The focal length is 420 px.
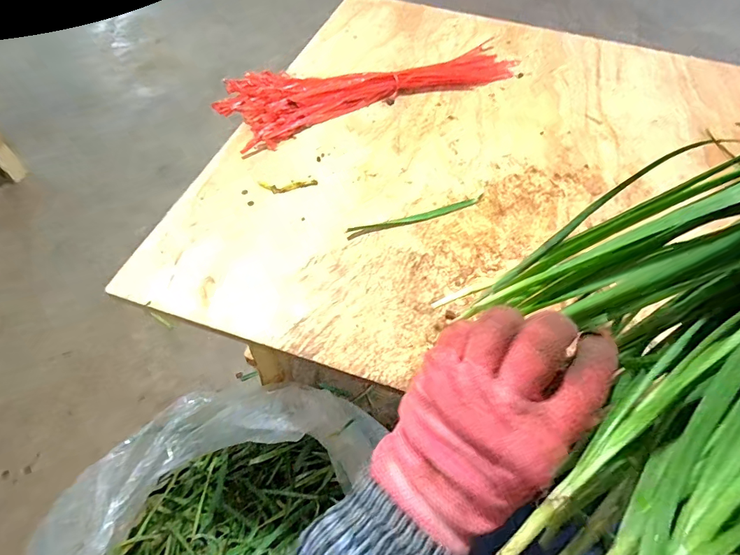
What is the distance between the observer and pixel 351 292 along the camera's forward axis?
355mm

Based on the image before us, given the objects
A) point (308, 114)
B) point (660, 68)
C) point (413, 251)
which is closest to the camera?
point (413, 251)

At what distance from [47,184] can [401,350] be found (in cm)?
113.9

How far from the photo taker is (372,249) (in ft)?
1.252

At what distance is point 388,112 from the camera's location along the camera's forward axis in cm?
49.8

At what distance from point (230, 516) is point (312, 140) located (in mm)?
530

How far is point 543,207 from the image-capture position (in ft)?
1.386

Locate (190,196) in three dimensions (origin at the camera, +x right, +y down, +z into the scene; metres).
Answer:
(-0.175, -0.079, 0.408)

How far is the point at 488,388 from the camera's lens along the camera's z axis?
0.196 m

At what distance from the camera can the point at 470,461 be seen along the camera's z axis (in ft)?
0.656

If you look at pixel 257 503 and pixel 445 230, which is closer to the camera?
pixel 445 230

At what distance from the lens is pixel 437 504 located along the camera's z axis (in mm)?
208

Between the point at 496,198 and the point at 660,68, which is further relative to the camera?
the point at 660,68

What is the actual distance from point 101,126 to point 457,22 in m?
1.038

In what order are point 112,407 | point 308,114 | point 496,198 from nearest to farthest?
point 496,198 → point 308,114 → point 112,407

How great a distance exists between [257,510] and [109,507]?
9.04 inches

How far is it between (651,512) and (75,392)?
3.002 feet

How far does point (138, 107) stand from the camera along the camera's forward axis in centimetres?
123.8

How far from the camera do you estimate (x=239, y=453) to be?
0.656 m

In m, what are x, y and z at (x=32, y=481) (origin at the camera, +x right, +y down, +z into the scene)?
(-0.555, 0.335, 0.690)

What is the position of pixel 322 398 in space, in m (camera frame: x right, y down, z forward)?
(-0.056, 0.145, 0.500)

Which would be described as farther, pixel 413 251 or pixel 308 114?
pixel 308 114

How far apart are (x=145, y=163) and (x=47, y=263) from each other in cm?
39.9
